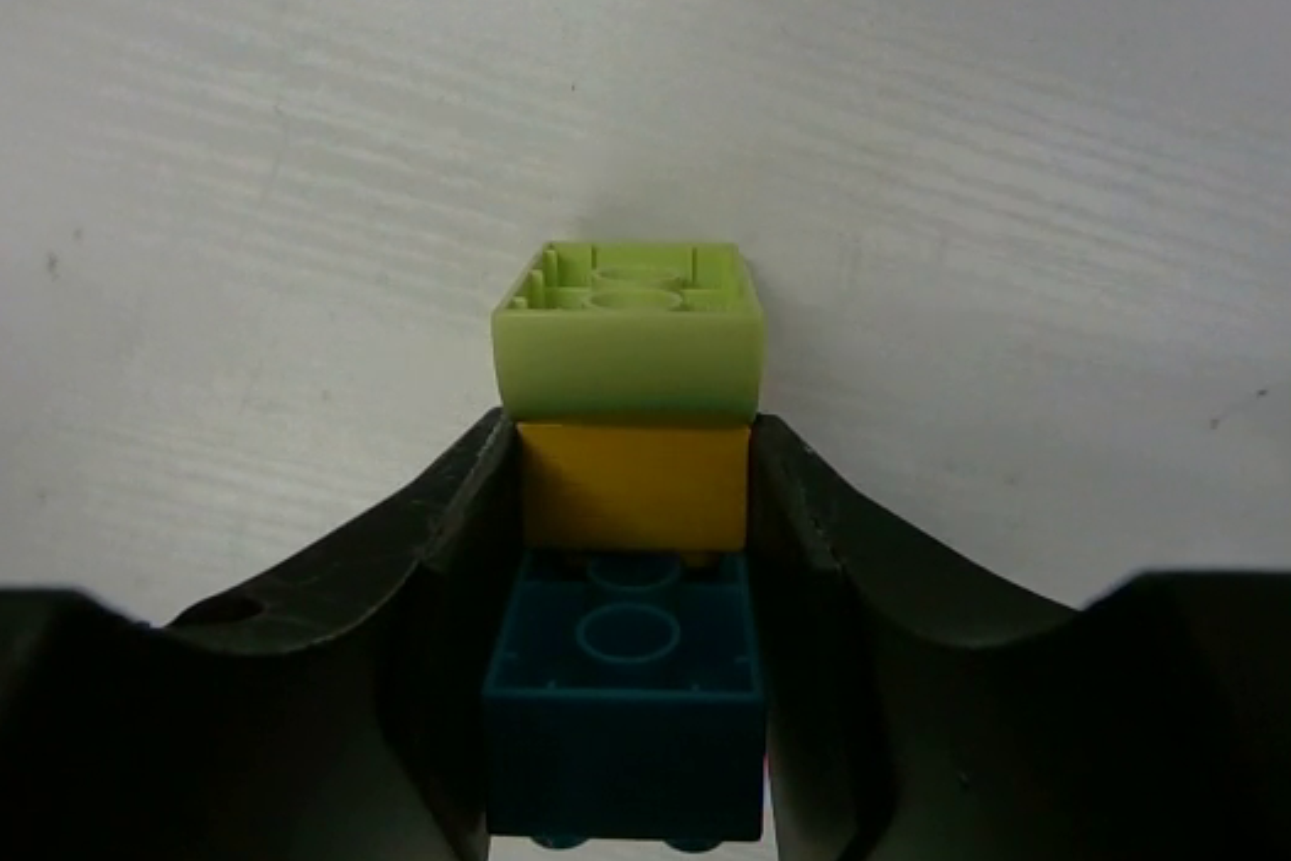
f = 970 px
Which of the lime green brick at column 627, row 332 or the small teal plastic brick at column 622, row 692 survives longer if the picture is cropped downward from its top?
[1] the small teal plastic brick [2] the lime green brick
1
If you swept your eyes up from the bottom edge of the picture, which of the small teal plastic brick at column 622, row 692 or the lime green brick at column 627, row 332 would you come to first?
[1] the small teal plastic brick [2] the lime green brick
1
